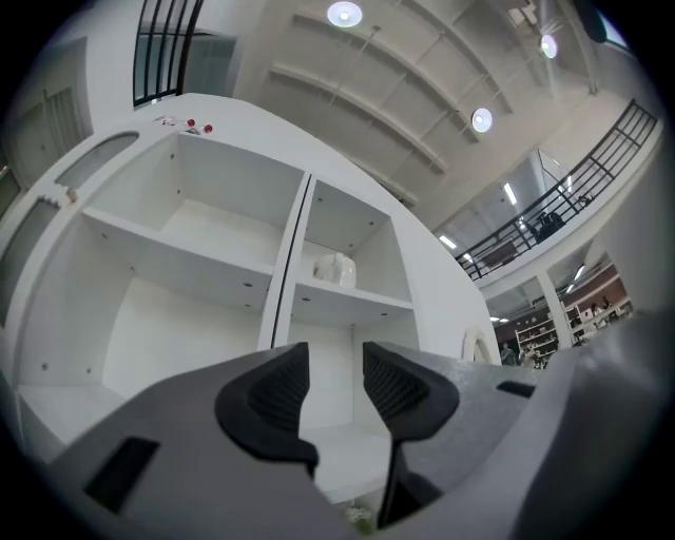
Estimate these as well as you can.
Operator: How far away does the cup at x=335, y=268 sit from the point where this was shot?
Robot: 309 mm
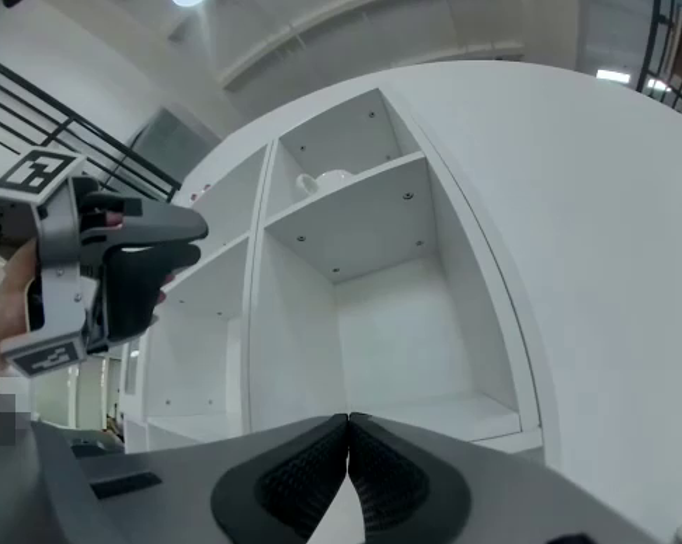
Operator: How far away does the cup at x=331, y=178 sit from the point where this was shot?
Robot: 361 mm
